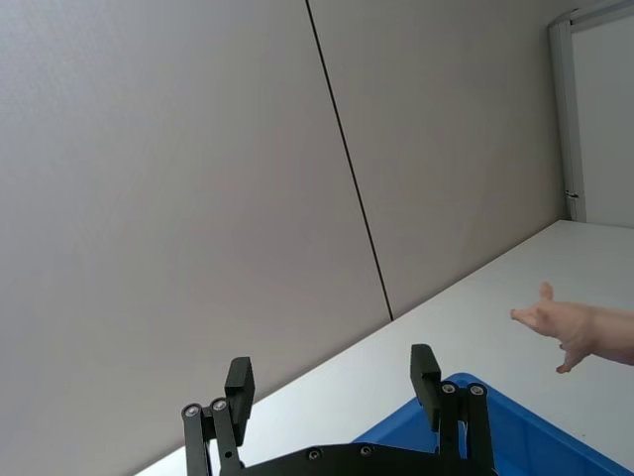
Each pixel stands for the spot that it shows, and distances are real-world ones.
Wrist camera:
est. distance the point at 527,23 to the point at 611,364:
53.4 cm
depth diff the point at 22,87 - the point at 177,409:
-10.8 cm
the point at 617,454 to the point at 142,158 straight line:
52.4 cm
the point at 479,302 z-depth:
58.2 cm
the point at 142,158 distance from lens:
41.8 cm
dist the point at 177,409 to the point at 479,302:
44.1 cm
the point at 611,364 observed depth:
41.0 cm
